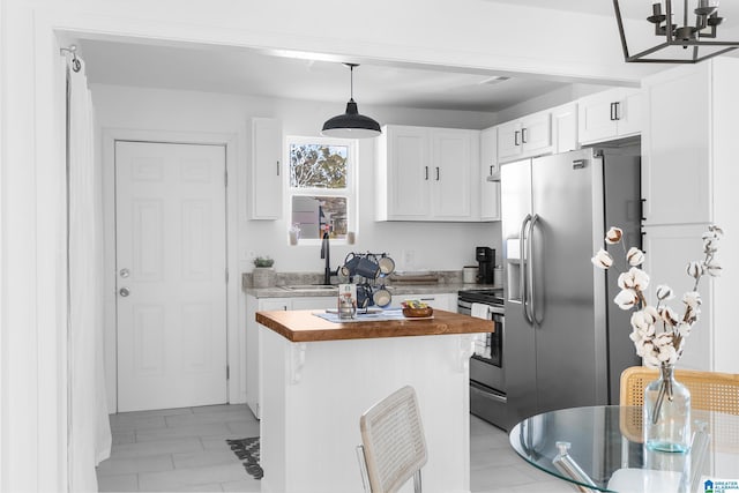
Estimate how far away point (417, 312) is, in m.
3.283
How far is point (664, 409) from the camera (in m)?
1.781
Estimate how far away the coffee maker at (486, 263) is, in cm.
607.0
